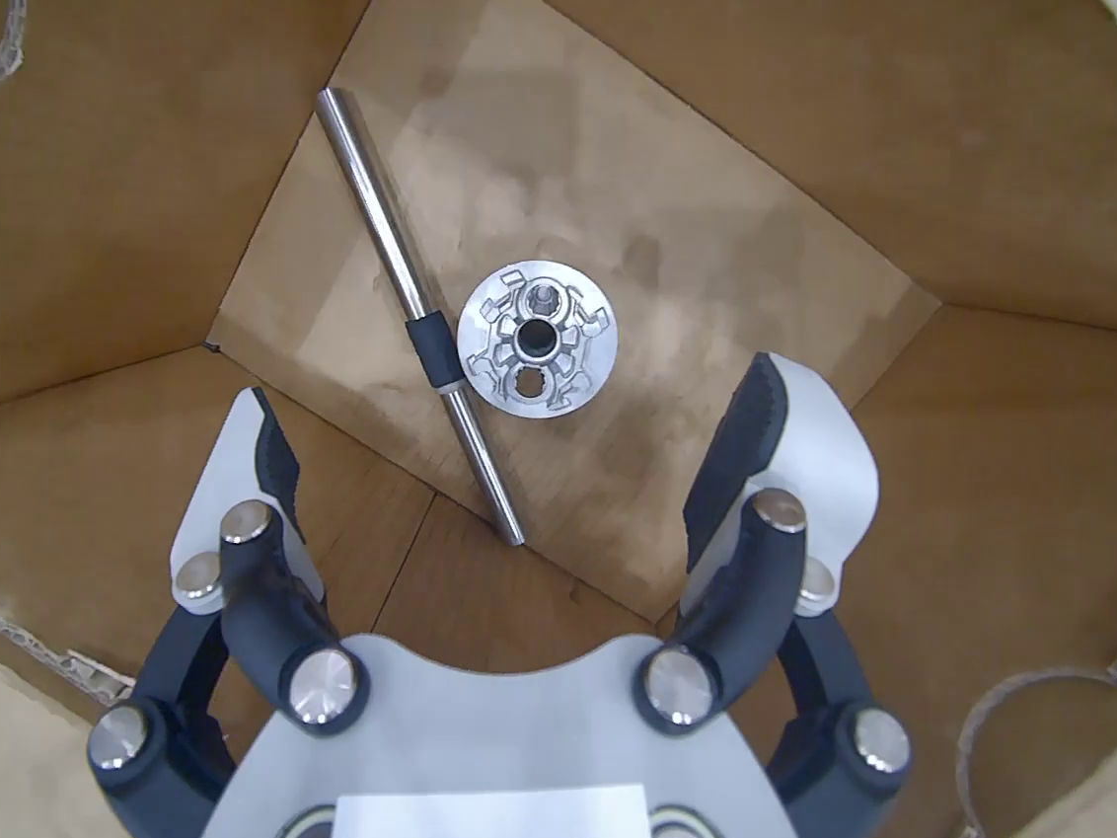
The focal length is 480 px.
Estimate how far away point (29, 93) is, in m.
0.11
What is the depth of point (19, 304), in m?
0.14
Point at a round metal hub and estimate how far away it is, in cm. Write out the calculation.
Location: (535, 327)
Edge pixels: (457, 339), (617, 339)
Size in pixels = 617 - 457 = 160 px
True size: about 6.1 cm
Depth = focal length * true size / size in pixels = 480 * 6.1 / 160 = 18.3 cm
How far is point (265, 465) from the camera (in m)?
0.10
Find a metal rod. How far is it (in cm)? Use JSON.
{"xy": [337, 113], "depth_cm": 20.4}
